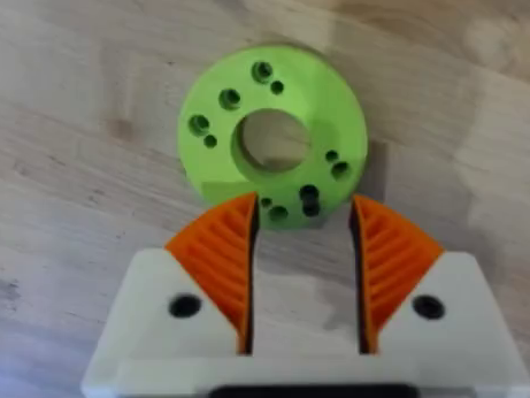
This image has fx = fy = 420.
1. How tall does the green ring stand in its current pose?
21 mm
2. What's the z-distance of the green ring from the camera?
186 mm
